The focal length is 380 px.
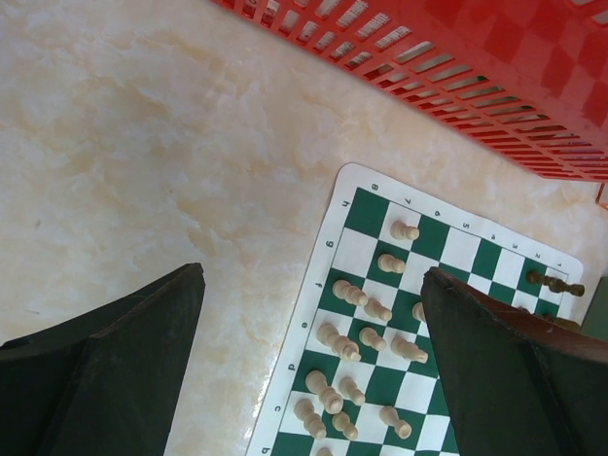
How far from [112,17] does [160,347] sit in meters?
0.253

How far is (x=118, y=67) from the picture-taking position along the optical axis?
0.870 feet

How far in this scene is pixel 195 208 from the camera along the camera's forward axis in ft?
0.951

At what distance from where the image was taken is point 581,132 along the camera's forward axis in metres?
0.264

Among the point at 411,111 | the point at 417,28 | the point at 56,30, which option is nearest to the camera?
the point at 417,28

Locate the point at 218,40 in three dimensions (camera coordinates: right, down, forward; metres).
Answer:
(-0.065, -0.142, 0.286)

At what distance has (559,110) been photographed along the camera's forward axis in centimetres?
24.6

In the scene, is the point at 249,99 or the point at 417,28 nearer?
the point at 417,28

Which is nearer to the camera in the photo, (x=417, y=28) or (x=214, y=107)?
(x=417, y=28)

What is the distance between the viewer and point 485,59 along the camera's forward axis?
0.720ft

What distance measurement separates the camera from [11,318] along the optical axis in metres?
0.255

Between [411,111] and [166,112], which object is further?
[411,111]

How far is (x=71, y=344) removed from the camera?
7.3 cm

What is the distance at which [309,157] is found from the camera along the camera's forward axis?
1.044ft

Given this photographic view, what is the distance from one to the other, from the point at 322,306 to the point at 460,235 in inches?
6.28

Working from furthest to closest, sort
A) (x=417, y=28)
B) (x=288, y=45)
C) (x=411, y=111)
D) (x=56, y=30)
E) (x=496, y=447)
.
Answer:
1. (x=411, y=111)
2. (x=288, y=45)
3. (x=56, y=30)
4. (x=417, y=28)
5. (x=496, y=447)

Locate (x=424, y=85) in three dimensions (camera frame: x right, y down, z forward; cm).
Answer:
(9.0, -10.6, 28.0)

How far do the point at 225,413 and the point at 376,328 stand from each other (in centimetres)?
15.0

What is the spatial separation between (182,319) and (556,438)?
0.349ft

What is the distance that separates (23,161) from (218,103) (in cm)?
13.7

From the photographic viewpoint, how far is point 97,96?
0.861 feet

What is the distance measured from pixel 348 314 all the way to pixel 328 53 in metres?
0.218

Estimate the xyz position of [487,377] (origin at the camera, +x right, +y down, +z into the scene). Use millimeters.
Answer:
(45, 37, 92)
